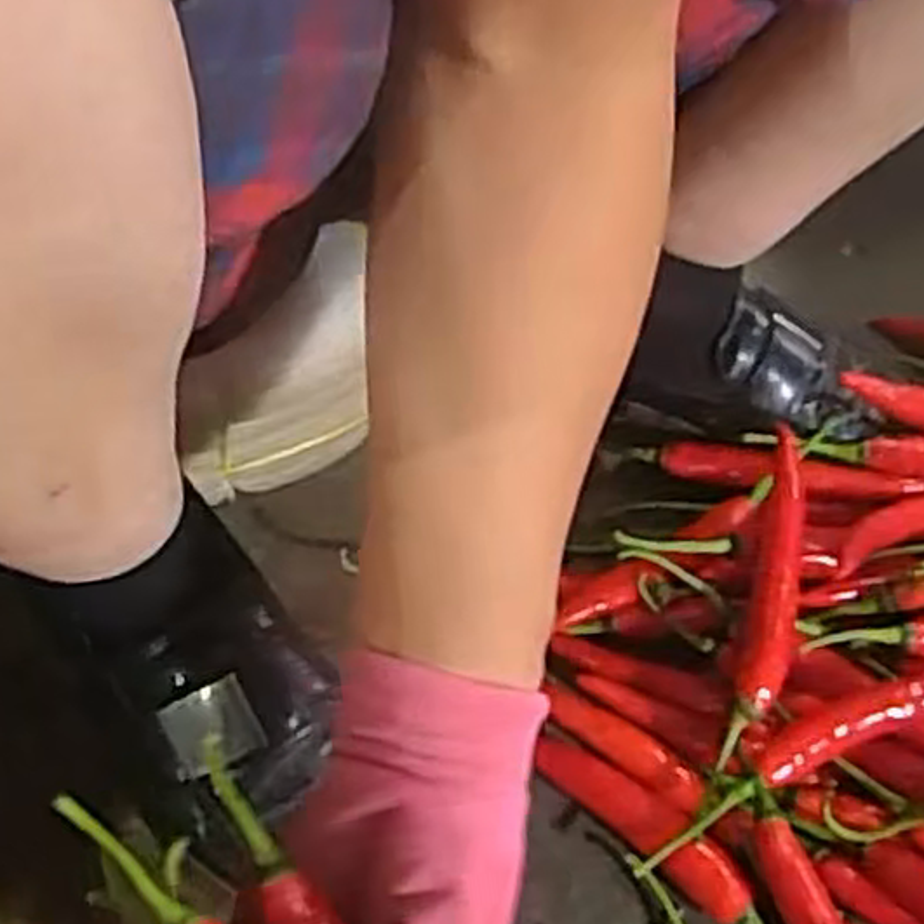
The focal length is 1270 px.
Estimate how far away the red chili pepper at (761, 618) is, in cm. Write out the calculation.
Opposite edges: (786, 430), (737, 752)
True size ~ 13.3 cm
Size in pixels = sqrt((786 - 737)**2 + (752 - 430)**2) = 326 px
Depth = focal length * true size / size in pixels = 1270 * 13.3 / 326 = 51.8 cm
